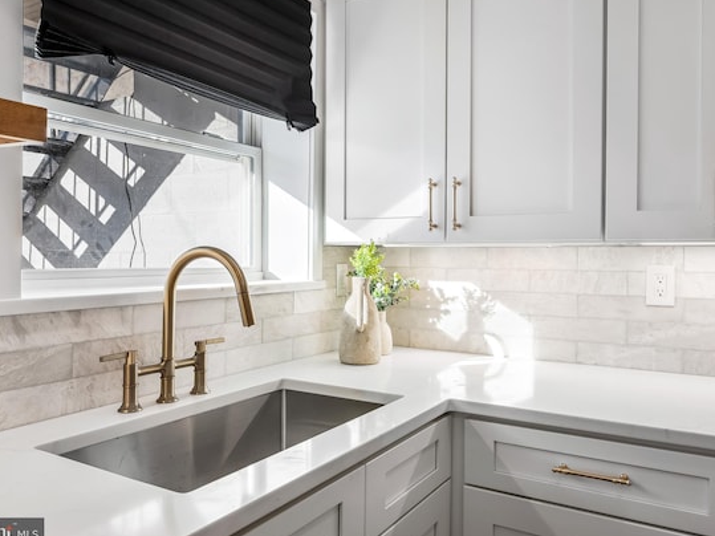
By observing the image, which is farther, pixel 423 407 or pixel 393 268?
pixel 393 268

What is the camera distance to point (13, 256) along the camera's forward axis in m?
1.26

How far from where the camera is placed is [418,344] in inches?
90.9

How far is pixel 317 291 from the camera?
7.02 ft

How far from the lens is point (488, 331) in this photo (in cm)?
215

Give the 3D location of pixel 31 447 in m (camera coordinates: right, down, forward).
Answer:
(-0.63, 0.35, 1.15)

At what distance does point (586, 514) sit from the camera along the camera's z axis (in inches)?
53.1

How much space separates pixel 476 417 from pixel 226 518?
32.0 inches

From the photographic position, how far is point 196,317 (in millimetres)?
1670

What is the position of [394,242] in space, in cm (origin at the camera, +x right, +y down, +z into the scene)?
(13, -9, 195)

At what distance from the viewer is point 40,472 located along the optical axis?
1.02 meters

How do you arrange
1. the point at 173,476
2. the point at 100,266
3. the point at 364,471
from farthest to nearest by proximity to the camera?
the point at 100,266 > the point at 173,476 > the point at 364,471

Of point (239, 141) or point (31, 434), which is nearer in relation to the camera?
point (31, 434)

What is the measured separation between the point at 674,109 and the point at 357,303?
1.08 metres

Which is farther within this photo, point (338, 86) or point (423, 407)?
point (338, 86)

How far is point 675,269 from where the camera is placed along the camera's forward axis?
182cm

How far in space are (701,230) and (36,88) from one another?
1711 mm

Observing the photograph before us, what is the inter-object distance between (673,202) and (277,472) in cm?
121

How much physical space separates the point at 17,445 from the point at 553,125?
1533 millimetres

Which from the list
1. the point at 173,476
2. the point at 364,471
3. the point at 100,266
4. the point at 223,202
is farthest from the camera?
the point at 223,202

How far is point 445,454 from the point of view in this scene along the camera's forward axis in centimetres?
150

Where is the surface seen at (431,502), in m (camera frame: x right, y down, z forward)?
(0.18, 0.58, 1.44)

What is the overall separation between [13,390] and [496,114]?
1.45 m
